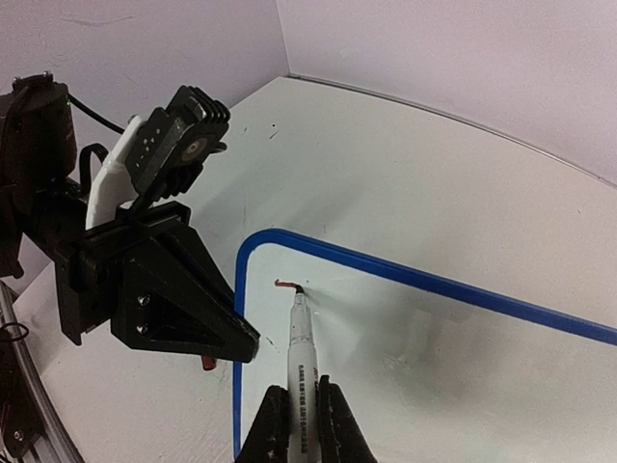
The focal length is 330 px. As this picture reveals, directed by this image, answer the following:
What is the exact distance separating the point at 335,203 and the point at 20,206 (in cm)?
34.5

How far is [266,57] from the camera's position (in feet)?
2.180

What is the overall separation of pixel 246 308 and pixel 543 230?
1.246 feet

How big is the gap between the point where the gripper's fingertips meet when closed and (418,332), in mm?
54

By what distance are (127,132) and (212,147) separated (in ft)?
0.148

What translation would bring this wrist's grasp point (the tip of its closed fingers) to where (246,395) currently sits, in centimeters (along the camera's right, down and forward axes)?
(-3.6, 4.9, 9.1)

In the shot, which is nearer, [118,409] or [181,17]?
[118,409]

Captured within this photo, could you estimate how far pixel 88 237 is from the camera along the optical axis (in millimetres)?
146

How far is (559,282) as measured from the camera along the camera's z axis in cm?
29.6

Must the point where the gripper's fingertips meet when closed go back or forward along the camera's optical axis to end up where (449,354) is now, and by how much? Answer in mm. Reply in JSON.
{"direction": "forward", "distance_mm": 25}

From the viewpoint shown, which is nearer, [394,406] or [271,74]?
[394,406]

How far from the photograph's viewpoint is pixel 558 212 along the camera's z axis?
0.353 meters

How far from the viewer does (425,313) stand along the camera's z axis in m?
0.120

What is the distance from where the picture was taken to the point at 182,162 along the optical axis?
151mm

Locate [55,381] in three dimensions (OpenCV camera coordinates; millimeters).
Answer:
(-307, 186, 307)

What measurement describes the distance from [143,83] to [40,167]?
399 millimetres

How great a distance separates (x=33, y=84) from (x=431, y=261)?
0.389 meters

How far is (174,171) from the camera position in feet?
0.491

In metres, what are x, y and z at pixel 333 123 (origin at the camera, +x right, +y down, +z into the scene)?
(0.053, -0.182, 0.538)

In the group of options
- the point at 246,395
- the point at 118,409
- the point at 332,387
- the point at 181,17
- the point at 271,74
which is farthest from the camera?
the point at 271,74

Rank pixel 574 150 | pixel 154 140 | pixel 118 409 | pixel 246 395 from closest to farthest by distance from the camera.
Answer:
pixel 154 140 → pixel 246 395 → pixel 118 409 → pixel 574 150

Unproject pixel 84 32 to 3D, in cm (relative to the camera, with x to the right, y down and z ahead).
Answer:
(-31.9, -29.3, 35.3)

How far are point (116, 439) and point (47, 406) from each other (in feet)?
0.387

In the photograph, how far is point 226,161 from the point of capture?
51.6cm

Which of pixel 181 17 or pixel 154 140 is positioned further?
pixel 181 17

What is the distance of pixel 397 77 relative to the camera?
56.7 centimetres

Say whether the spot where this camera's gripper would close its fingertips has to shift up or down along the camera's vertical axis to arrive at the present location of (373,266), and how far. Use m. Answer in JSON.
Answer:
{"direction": "up", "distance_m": 0.038}
